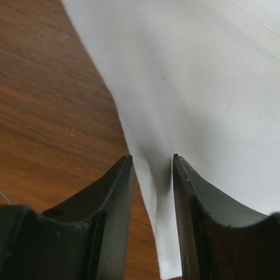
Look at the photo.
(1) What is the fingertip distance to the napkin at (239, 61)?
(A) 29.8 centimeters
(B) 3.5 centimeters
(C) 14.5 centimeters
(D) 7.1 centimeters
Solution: D
